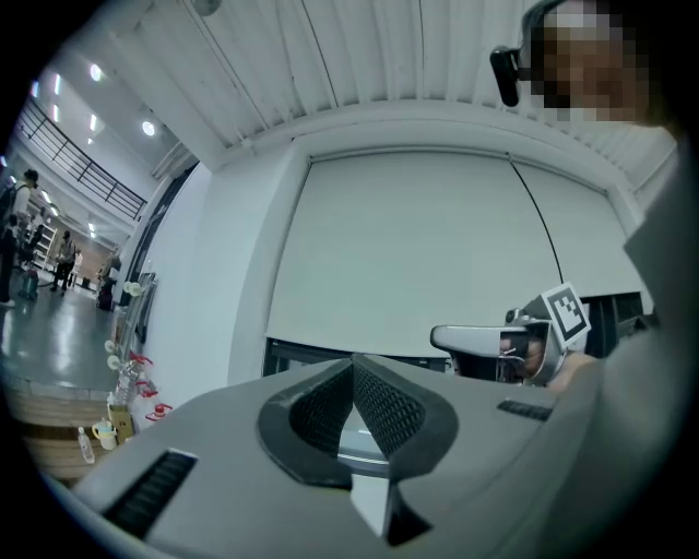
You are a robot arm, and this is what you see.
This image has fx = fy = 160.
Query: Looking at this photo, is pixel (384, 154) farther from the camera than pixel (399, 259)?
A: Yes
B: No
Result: A
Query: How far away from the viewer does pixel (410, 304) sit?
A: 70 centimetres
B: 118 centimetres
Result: A
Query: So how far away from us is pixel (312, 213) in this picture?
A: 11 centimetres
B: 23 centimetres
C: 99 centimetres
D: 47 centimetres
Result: C
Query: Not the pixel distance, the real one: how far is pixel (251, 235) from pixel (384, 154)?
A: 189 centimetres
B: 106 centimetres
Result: B
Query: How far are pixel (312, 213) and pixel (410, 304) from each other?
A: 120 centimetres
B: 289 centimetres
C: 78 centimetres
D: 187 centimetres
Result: C
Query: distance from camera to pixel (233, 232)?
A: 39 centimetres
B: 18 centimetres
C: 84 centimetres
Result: C
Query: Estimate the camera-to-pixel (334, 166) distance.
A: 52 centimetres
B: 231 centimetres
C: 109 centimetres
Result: C
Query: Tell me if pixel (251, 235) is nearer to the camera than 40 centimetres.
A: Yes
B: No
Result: B
